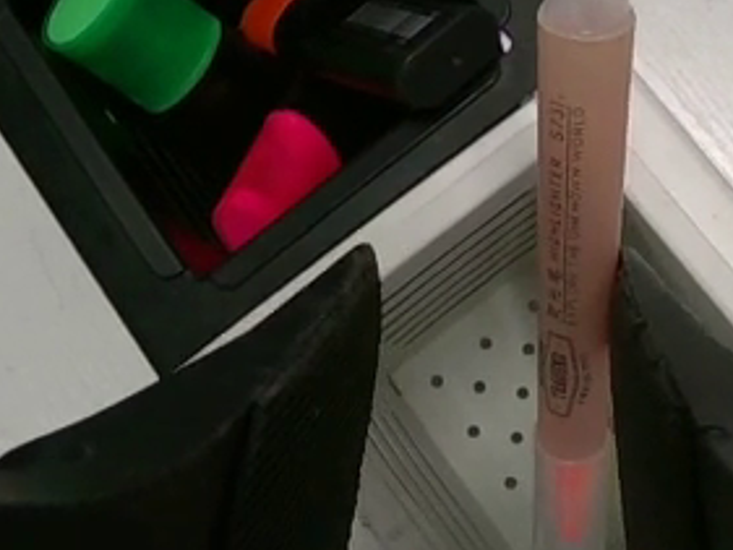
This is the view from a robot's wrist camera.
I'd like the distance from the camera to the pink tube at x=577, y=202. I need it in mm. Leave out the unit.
133

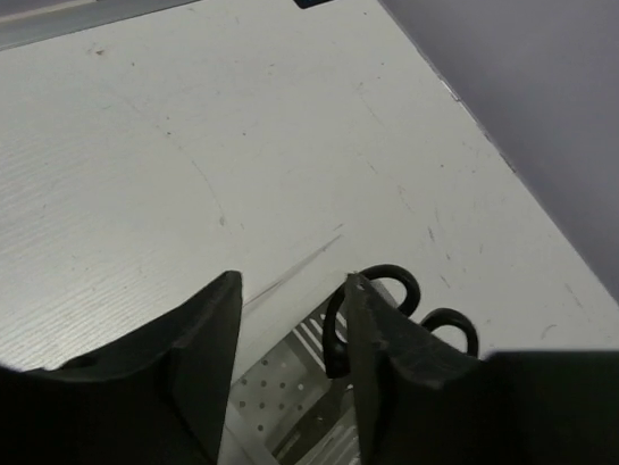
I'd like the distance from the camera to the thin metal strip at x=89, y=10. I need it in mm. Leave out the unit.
349

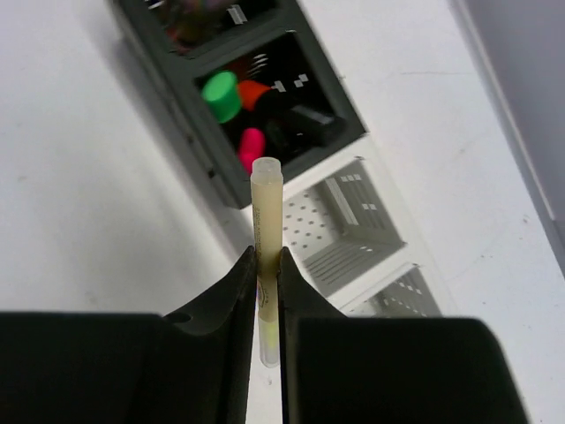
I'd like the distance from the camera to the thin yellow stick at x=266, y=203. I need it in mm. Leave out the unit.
121

